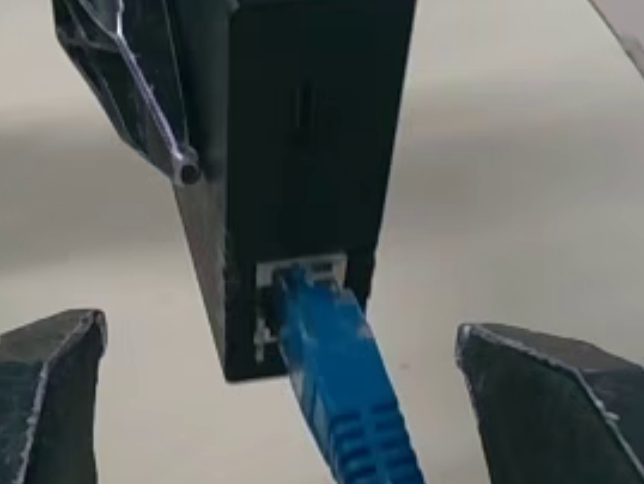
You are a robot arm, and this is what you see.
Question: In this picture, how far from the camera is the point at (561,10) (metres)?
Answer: Somewhere near 0.404 m.

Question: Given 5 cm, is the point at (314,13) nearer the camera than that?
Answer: No

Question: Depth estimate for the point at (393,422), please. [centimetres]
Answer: Close to 10.5 cm.

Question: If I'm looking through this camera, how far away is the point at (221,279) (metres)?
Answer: Close to 0.120 m.

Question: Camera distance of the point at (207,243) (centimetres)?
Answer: 12.4 cm, roughly.

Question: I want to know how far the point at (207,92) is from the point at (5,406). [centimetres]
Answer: I get 5.2 cm.

